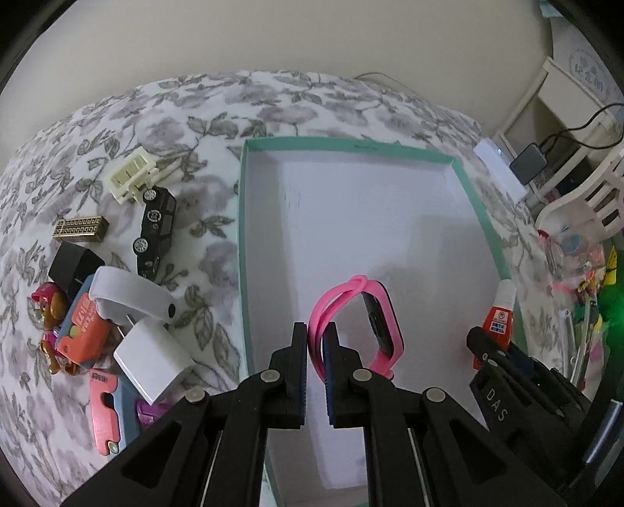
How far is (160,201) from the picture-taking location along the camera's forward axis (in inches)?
6.00

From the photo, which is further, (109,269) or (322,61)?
(322,61)

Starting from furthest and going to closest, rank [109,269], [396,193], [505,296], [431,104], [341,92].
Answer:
1. [431,104]
2. [341,92]
3. [396,193]
4. [505,296]
5. [109,269]

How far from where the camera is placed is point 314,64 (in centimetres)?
31.6

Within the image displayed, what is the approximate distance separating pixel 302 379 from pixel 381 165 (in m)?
0.222

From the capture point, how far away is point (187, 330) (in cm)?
14.8

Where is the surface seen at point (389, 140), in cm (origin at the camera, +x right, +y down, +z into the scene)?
(9.7, -15.7, 25.5)

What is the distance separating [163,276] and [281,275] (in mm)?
93

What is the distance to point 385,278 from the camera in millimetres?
181

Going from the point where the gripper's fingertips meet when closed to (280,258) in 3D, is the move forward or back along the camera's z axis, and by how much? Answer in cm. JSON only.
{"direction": "forward", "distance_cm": 4.4}

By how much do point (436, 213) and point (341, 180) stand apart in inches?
4.09

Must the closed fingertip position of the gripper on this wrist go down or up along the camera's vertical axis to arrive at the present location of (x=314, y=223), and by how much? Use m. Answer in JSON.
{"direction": "up", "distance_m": 0.071}

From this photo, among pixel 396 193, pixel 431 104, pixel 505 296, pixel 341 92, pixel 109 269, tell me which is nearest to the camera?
pixel 109 269

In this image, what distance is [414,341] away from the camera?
6.50 inches

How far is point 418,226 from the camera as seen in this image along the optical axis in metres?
0.206

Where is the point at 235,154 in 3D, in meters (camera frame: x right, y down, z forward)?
(-0.075, -0.113, 0.212)

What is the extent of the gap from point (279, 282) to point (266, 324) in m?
0.031

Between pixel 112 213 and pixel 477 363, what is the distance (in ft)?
1.136

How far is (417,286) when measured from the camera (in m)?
0.183

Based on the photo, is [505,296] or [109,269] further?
[505,296]

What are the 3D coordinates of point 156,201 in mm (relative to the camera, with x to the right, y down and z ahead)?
(-118, -50, 150)

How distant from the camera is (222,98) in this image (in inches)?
9.87

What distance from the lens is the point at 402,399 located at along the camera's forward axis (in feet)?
0.233

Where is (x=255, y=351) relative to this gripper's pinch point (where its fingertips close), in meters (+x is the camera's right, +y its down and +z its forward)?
(-0.036, 0.020, 0.018)

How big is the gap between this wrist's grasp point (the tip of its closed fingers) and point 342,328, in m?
0.039

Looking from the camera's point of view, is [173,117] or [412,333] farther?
[173,117]

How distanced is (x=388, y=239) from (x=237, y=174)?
14.8 cm
